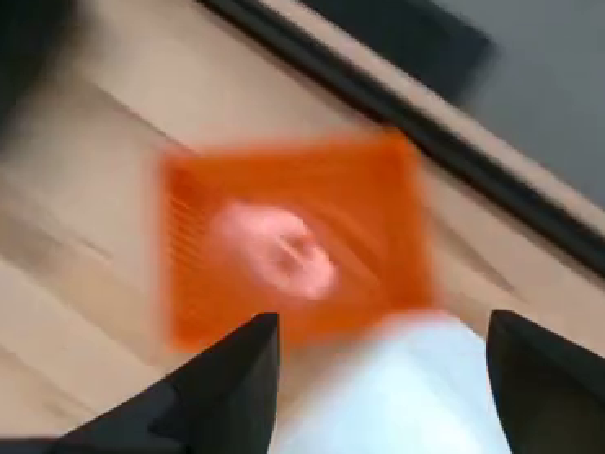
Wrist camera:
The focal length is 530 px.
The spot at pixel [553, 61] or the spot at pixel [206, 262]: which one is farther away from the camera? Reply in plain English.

Of the spot at pixel [553, 61] and the spot at pixel [206, 262], the more distant from the viewpoint is the spot at pixel [553, 61].

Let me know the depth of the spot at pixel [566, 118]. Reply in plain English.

The spot at pixel [566, 118] is at a depth of 113.6 centimeters.

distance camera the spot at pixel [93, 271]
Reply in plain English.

The photo places the spot at pixel [93, 271] at a depth of 36.0 centimeters.

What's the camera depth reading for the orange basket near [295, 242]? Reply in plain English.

The camera depth at the orange basket near [295, 242] is 36.5 centimeters.

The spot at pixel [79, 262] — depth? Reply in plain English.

The z-distance from the camera to the spot at pixel [79, 262] is 36.1 centimeters.

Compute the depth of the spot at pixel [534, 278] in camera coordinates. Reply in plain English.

From where the picture was taken, the spot at pixel [534, 278] is about 38.2 centimeters away.

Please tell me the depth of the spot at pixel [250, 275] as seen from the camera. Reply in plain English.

In this image, the depth of the spot at pixel [250, 275] is roughly 35.7 centimeters.

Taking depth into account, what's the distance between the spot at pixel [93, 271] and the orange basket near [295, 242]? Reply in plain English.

The 3D distance between the spot at pixel [93, 271] and the orange basket near [295, 242] comes to 13.7 centimeters.

